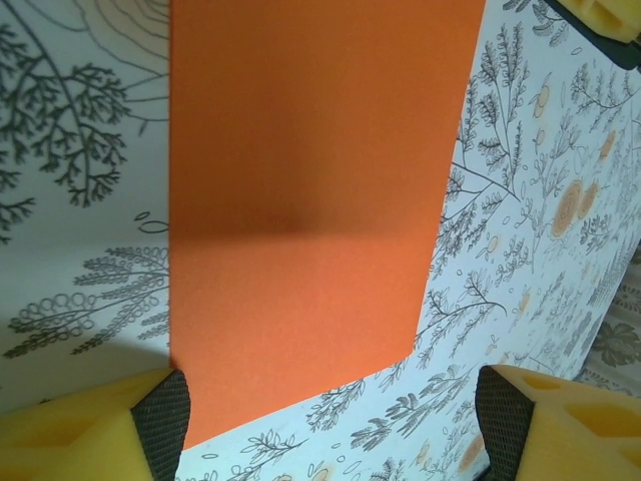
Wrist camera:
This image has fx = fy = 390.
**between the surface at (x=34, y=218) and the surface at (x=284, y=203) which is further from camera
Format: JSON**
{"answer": "surface at (x=284, y=203)"}

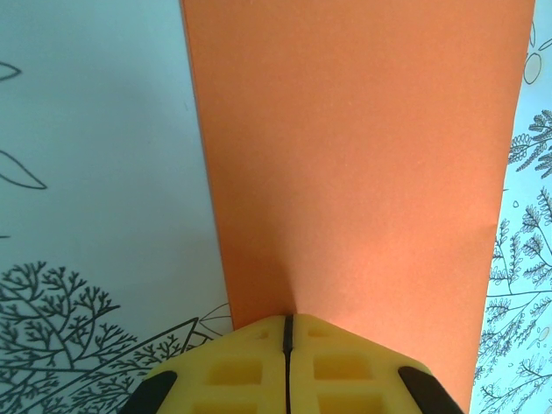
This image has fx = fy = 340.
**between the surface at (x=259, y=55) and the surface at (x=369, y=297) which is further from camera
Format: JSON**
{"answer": "surface at (x=369, y=297)"}

